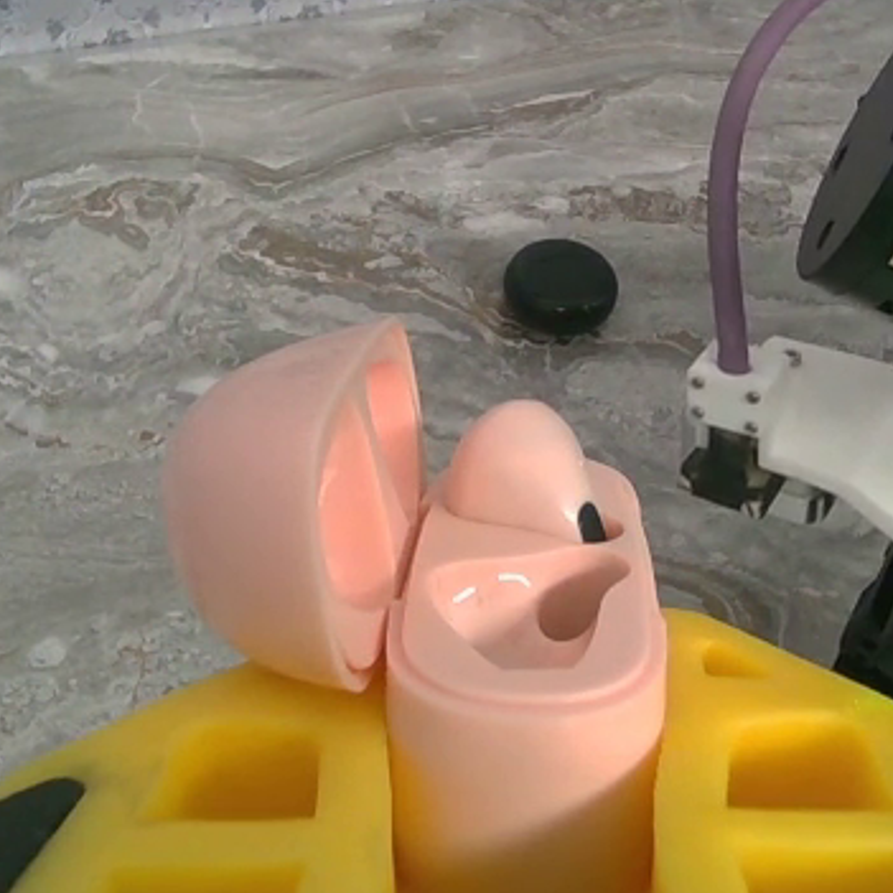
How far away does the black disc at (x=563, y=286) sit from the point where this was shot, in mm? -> around 426 mm
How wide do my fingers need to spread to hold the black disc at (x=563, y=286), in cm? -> around 4.8 cm
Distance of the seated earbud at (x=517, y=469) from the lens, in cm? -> around 8.8 cm
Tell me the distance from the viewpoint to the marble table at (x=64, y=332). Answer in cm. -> around 39.9 cm
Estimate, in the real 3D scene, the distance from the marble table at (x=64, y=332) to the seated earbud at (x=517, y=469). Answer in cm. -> around 35.8 cm
